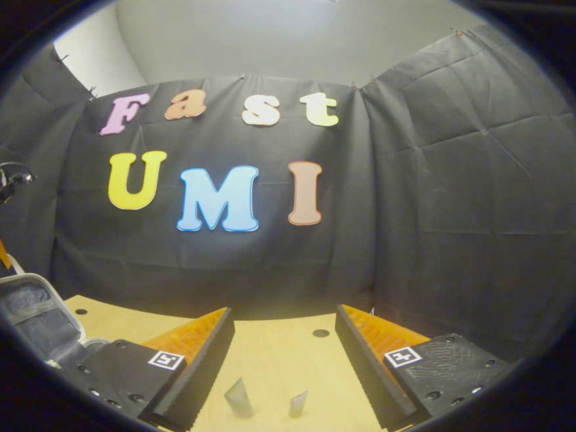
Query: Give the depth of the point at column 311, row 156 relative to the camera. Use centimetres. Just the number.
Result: 86.3
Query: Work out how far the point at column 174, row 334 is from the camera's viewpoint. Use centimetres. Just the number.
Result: 8.8
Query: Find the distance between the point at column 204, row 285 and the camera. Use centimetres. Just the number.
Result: 71.7
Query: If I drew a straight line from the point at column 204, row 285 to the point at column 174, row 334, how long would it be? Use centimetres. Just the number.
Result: 70.7
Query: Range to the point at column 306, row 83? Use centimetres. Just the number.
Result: 89.6
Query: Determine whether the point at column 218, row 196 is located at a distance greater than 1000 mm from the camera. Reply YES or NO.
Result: NO
